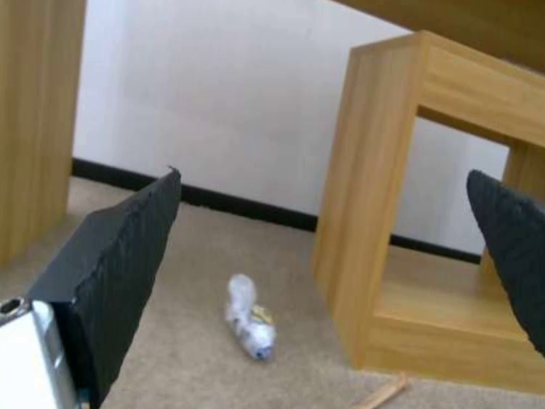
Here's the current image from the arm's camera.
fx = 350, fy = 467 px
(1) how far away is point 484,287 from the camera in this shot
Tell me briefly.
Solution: 36.8 in or so.
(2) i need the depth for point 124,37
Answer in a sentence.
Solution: Point 124,37 sits about 43.8 in away.
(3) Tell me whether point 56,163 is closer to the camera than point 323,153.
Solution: yep
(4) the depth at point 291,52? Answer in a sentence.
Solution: Its depth is about 46.4 in.
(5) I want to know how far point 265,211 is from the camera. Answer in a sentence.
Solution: I'd say 49.3 in.
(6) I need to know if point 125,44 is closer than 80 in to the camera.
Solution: yep
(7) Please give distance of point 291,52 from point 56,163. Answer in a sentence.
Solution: They're about 28.6 in apart.
